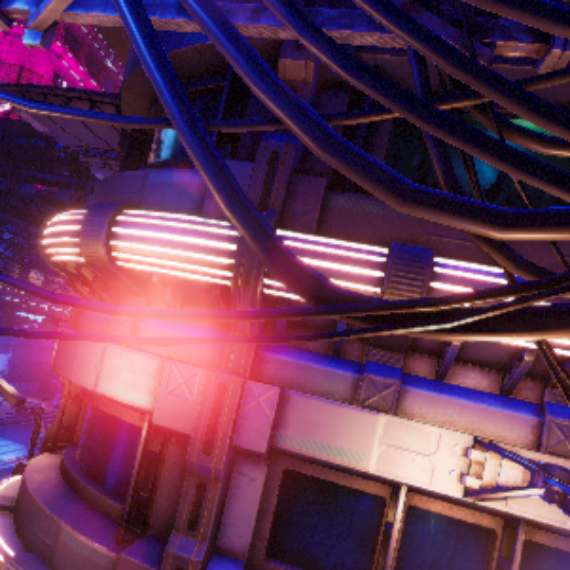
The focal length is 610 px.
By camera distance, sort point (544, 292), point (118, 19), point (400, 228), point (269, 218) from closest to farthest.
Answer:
1. point (544, 292)
2. point (118, 19)
3. point (269, 218)
4. point (400, 228)

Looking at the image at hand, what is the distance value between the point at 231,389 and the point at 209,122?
3182 millimetres

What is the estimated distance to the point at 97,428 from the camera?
27.9 ft

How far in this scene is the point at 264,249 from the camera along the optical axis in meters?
4.01

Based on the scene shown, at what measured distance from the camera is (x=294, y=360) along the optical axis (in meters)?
7.36

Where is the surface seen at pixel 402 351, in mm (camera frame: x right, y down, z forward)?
(1245, 748, 7259)

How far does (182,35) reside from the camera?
8069mm

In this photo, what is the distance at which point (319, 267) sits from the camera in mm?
6652

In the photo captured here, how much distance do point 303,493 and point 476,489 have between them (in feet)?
6.45

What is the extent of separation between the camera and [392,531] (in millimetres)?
6874

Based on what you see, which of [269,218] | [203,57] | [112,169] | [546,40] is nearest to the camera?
[546,40]

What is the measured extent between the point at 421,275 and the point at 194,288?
2.60 metres

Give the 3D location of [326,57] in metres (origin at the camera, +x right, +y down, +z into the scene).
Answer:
(0.21, -1.36, 3.74)

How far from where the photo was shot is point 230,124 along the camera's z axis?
4573mm

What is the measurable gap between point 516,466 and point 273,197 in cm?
351

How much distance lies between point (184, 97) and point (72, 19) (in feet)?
7.43

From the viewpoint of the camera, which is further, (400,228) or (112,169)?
(112,169)

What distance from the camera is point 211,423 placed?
264 inches

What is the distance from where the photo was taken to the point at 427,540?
290 inches

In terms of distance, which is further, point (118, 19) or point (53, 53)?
point (53, 53)

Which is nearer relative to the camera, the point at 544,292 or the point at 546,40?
the point at 544,292

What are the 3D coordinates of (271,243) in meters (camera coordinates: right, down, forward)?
(-0.12, -0.27, 4.01)

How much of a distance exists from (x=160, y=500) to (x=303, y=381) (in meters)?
2.26
